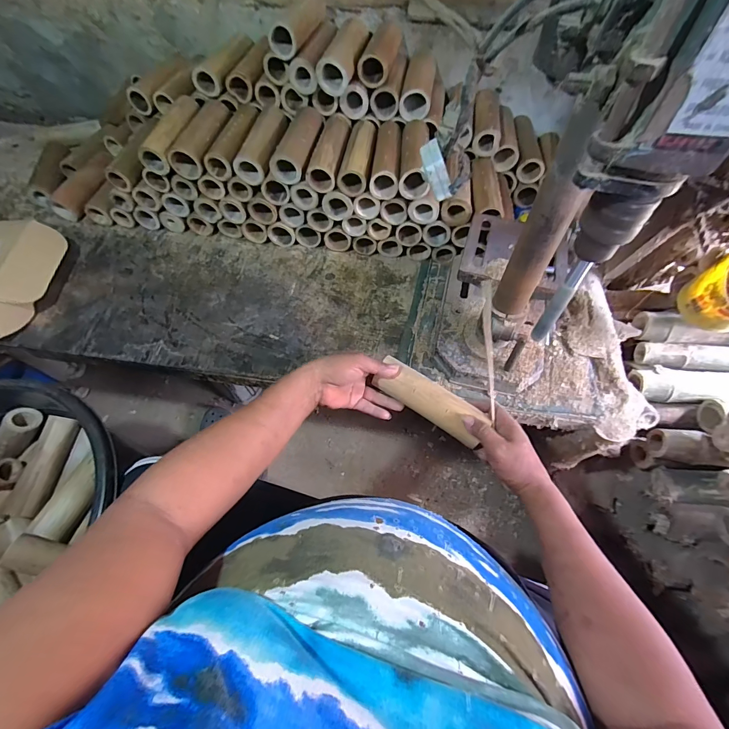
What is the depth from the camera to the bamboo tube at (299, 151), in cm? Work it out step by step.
Edge pixels: (311, 107), (279, 182)
Actual span parallel to the image plane ~ 15.5 cm
Apparent span = sqrt((311 - 279)**2 + (182 - 107)**2) = 82 px
Focal length ~ 360 px
Distance = focal length * actual span / apparent span = 360 * 15.5 / 82 = 68.0 cm
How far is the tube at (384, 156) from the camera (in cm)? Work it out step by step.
Edge pixels: (387, 121), (382, 200)
Actual span parallel to the image plane ~ 15.0 cm
Apparent span = sqrt((387 - 382)**2 + (200 - 121)**2) = 79 px
Distance = focal length * actual span / apparent span = 360 * 15.0 / 79 = 68.4 cm
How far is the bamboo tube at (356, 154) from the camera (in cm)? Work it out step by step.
Edge pixels: (364, 119), (348, 197)
Actual span parallel to the image plane ~ 14.9 cm
Apparent span = sqrt((364 - 348)**2 + (197 - 119)**2) = 80 px
Distance = focal length * actual span / apparent span = 360 * 14.9 / 80 = 67.0 cm
